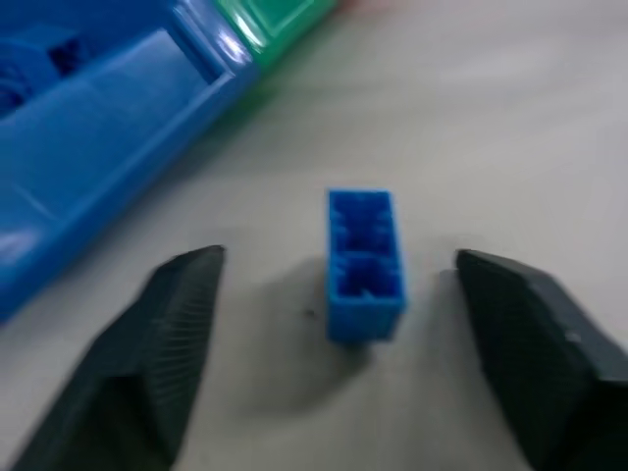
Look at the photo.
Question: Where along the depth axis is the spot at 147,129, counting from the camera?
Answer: 98 mm

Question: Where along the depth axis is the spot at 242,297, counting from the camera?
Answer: 105 mm

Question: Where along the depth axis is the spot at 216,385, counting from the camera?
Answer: 90 mm

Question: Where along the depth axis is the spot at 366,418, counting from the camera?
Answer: 87 mm

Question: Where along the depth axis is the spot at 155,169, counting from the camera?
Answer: 100 mm

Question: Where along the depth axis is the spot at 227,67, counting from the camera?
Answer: 115 mm

